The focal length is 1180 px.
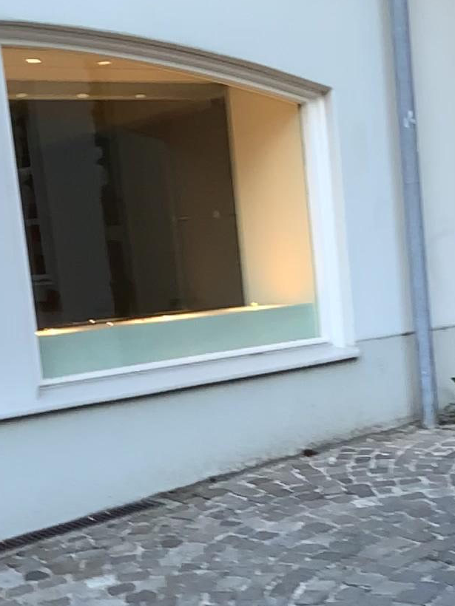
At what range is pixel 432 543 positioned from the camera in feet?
12.2

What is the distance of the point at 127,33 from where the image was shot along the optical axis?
462 centimetres

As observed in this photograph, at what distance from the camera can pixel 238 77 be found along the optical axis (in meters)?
4.98

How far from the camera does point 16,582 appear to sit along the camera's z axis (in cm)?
382

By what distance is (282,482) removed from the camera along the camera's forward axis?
4627 mm

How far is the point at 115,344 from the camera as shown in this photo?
483 centimetres

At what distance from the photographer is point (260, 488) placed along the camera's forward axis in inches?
181

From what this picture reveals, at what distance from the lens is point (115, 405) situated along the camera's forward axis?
15.0 ft
